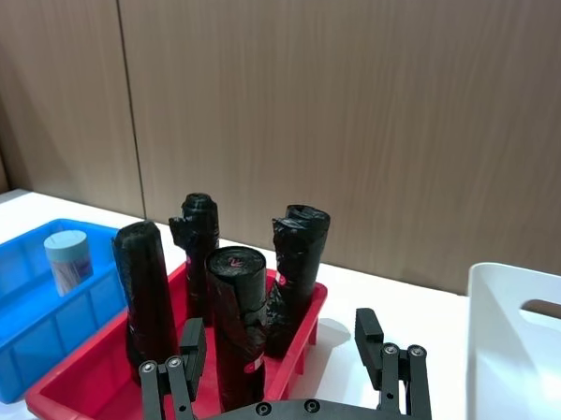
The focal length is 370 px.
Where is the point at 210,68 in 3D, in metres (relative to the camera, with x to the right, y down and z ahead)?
(-0.107, -0.216, 0.558)

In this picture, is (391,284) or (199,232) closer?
(199,232)

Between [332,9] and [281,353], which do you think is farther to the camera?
[332,9]

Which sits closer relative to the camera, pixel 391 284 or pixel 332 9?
pixel 332 9

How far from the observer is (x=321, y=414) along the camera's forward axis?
0.11 metres

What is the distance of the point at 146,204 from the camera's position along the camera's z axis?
71.2cm

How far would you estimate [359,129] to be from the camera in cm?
50.2

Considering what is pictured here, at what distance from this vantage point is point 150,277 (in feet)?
1.05

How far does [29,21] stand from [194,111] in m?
0.38

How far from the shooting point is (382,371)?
0.13 meters

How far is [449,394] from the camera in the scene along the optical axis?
0.38 m

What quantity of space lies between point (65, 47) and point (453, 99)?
65.2 cm

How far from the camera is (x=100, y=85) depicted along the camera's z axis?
65.1 centimetres

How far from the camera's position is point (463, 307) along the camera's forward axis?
0.50 m

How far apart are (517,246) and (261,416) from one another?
0.48 m

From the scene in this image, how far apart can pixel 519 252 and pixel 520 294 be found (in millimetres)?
123

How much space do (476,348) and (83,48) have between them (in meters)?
0.75

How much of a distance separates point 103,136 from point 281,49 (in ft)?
1.29

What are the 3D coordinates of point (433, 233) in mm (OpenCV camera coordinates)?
(211, 32, 515)

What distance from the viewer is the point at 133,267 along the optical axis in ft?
1.02

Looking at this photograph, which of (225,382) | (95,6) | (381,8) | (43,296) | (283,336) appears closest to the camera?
(225,382)

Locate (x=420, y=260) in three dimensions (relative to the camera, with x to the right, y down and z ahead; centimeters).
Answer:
(20.3, 7.3, 53.6)

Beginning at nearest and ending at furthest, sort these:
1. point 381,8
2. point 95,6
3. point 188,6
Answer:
point 381,8
point 188,6
point 95,6
